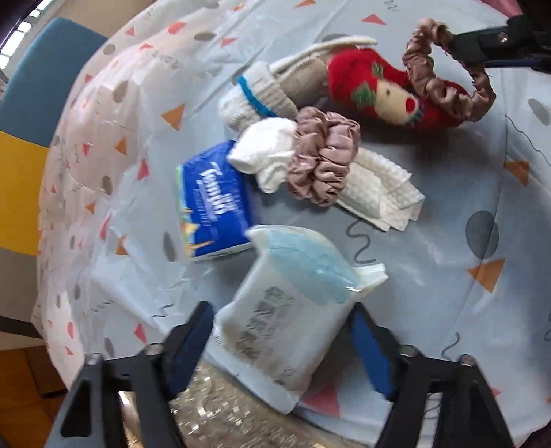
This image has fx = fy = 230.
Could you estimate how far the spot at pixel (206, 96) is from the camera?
19.4cm
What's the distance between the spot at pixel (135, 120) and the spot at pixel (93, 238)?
21.7cm
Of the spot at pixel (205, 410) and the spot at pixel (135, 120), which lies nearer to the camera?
the spot at pixel (205, 410)
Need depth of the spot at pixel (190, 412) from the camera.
8.3cm
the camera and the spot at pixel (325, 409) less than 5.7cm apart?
no
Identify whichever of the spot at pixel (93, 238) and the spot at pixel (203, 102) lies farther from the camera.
the spot at pixel (93, 238)
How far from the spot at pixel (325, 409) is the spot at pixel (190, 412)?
9.0cm
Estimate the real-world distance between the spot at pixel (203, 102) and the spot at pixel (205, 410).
25.1cm
